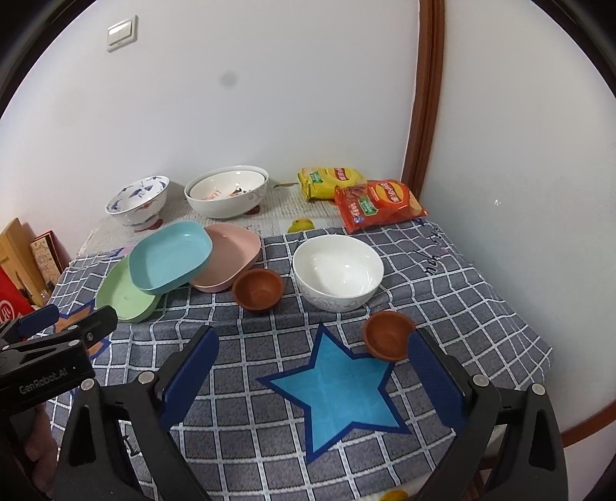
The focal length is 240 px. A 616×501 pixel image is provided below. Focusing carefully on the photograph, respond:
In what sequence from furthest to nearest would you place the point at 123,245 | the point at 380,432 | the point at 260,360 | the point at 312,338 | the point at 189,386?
1. the point at 123,245
2. the point at 312,338
3. the point at 260,360
4. the point at 380,432
5. the point at 189,386

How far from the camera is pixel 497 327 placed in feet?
0.918

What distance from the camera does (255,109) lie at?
48.2 centimetres

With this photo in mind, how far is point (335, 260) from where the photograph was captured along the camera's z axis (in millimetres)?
358

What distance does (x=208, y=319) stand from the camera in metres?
0.293

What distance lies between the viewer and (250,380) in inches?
9.53

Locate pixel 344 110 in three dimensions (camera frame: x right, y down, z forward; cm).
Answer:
(8.2, -40.2, 53.0)

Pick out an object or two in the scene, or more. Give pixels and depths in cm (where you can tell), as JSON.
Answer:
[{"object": "blue-patterned bowl", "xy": [139, 200]}, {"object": "brown bowl", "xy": [258, 288], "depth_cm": 33.7}, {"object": "blue plate", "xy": [171, 256], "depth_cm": 34.6}, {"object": "white bowl", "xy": [339, 271], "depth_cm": 35.4}, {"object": "green plate", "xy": [123, 295], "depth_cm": 31.5}, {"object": "pink plate", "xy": [231, 254], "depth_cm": 39.3}]

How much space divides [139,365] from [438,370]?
0.333 metres

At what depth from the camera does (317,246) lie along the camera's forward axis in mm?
352

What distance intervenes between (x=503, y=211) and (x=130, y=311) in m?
0.749

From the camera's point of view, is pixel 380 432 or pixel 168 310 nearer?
pixel 380 432

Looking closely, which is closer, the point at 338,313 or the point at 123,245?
the point at 338,313

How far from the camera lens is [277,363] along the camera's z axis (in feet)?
0.864

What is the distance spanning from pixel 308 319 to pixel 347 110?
537 mm

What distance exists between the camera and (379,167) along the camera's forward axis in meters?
0.668

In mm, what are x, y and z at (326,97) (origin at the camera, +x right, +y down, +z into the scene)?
(34, -421, 499)

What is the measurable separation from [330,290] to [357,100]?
51.3 centimetres
